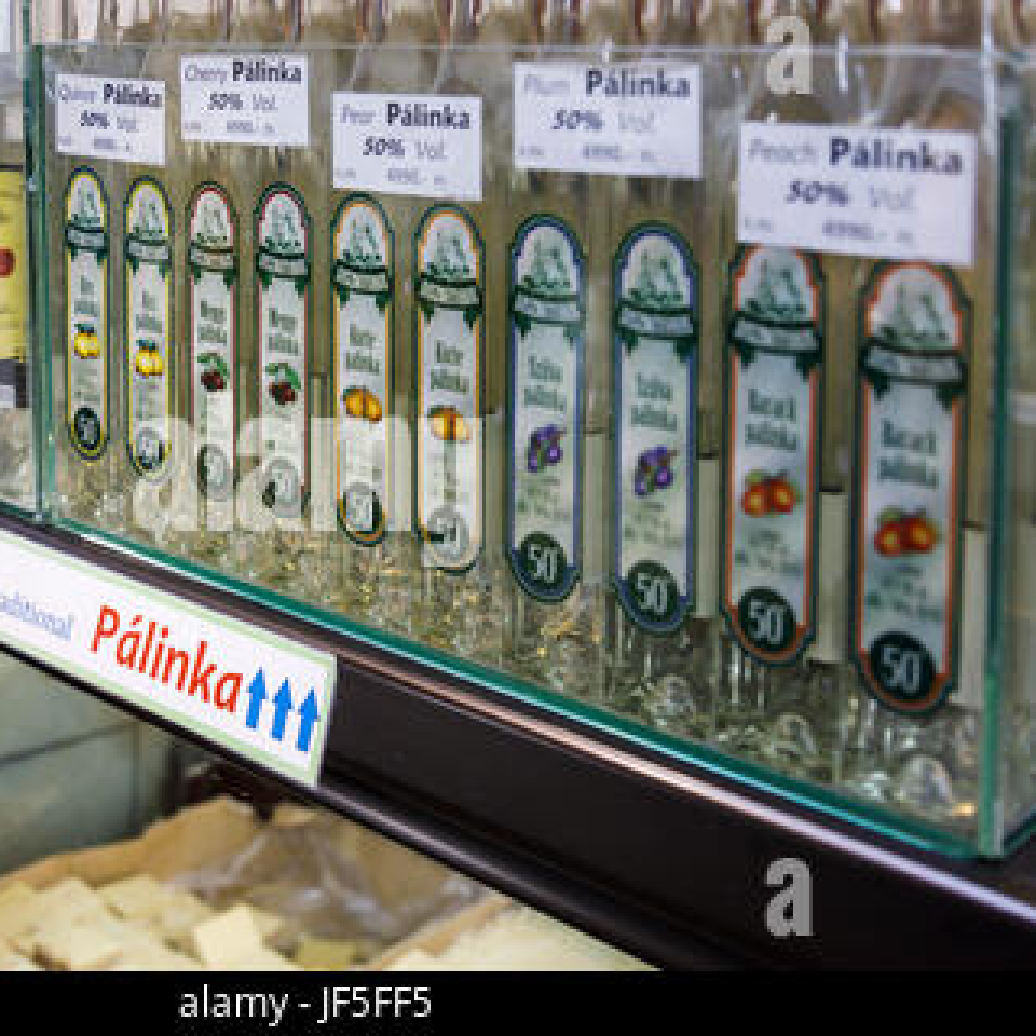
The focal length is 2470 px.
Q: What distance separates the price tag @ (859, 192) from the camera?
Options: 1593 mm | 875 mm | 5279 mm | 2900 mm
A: 875 mm
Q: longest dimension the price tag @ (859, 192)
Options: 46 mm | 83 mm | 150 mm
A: 83 mm
